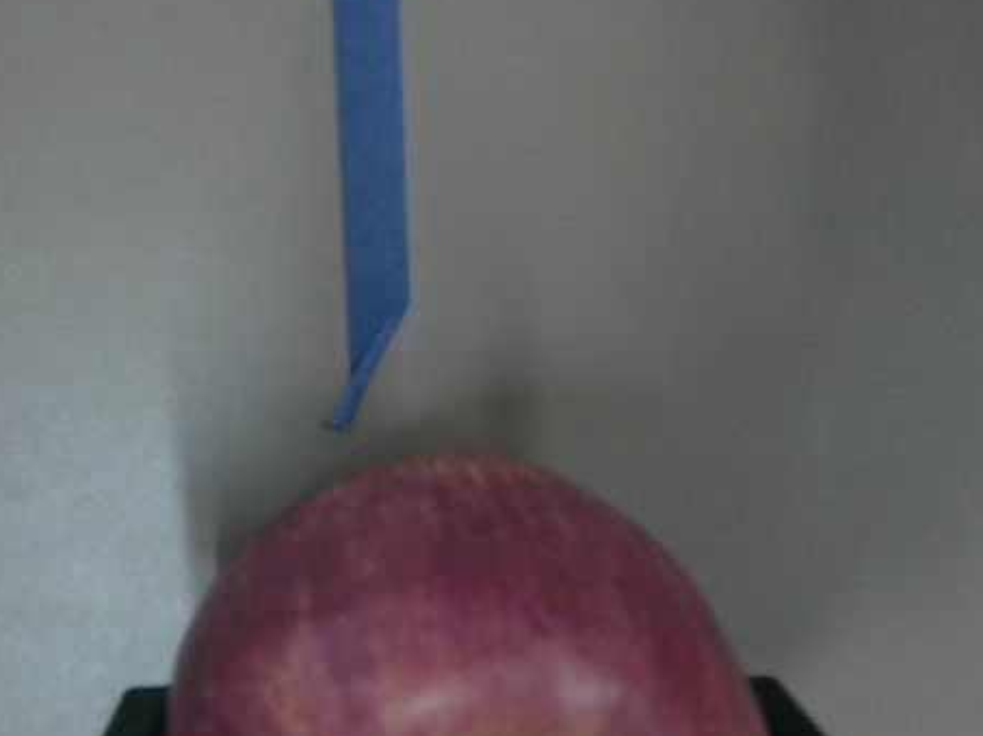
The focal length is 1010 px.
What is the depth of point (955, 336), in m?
0.153
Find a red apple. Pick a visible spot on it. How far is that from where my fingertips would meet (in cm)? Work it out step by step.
Where the fingertips would meet: pixel (447, 716), depth: about 16.0 cm
Red apple: pixel (451, 669), depth: about 11.9 cm
Forward = object depth - fingertip depth = 11.9 - 16.0 = -4.1 cm
Right of the fingertips: about -0.3 cm
Down from the fingertips: about -2.0 cm
Total distance = sqrt(forward^2 + right^2 + down^2) = sqrt((-4.1)^2 + (-0.3)^2 + (-2.0)^2) = 4.6 cm
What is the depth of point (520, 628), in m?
0.121
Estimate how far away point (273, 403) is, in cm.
15.8
